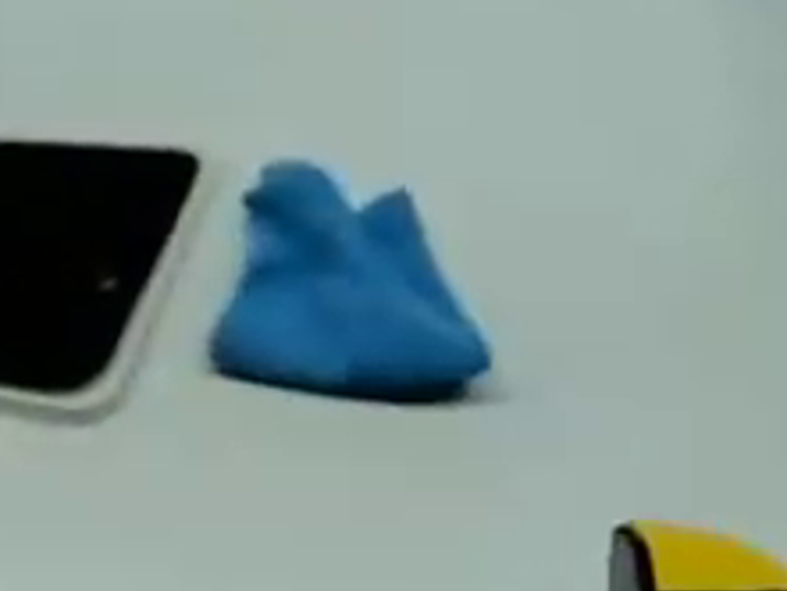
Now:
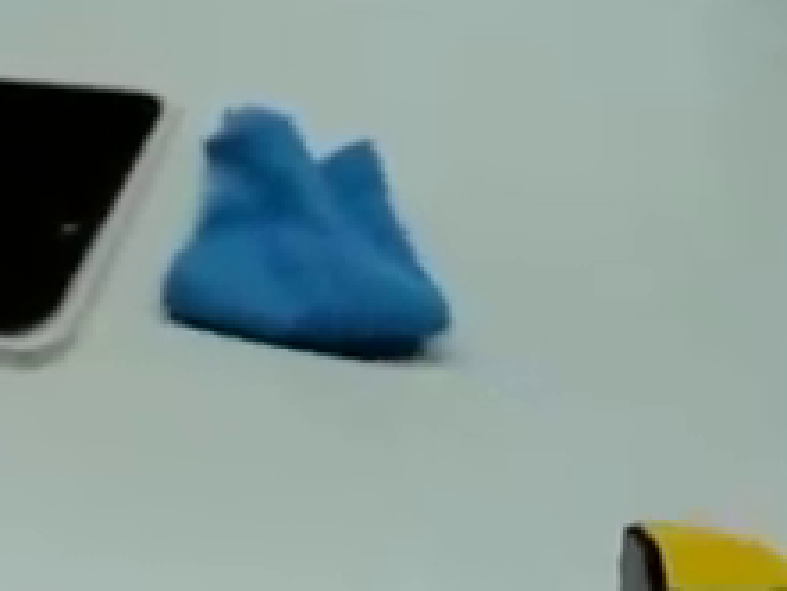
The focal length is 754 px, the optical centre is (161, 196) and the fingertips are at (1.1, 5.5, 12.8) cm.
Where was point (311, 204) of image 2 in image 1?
[351, 254]
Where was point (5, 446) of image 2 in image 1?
[59, 503]
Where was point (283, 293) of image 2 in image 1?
[326, 343]
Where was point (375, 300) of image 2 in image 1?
[417, 346]
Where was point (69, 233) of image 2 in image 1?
[109, 289]
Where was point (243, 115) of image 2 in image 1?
[281, 170]
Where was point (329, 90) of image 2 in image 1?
[362, 138]
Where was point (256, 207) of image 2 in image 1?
[297, 260]
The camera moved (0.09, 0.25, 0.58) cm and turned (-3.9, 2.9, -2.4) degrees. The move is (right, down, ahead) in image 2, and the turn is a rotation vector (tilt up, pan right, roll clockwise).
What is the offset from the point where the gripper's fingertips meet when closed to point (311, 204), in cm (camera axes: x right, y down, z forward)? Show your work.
In image 1: (351, 254)
Lens distortion: small
Without the rotation = (351, 254) rotated by (3.9, -2.9, 2.4) degrees = (309, 209)
Disparity in y = 209 − 204 = 5 px, too small to triangulate
Estimated depth ≈ 25.1 cm
Right of the camera = (x − centre x) × depth / focal length = (311 − 161) × 25.1 / 754 = 5.0 cm
Down from the camera = (y − centre y) × depth / focal length = (204 − 196) × 25.1 / 754 = 0.3 cm
From the fingertips = (right, down, depth) − fingertips = (5.0, 0.3, 25.1) − (1.1, 5.5, 12.8) = (3.9, -5.2, 12.3) cm
Would closing now pinch that exact spot? no
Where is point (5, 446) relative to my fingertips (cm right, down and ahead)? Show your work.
In image 1: (59, 503)
Lens distortion: too large to triangulate
Estimated depth ≈ 20.2 cm
Right of the camera ≈ -4.4 cm
Down from the camera ≈ 7.1 cm
From the fingertips = (right, down, depth) − fingertips = (-4.4, 7.1, 20.2) − (1.1, 5.5, 12.8) = (-5.5, 1.6, 7.4) cm
Would closing now pinch that exact spot? no
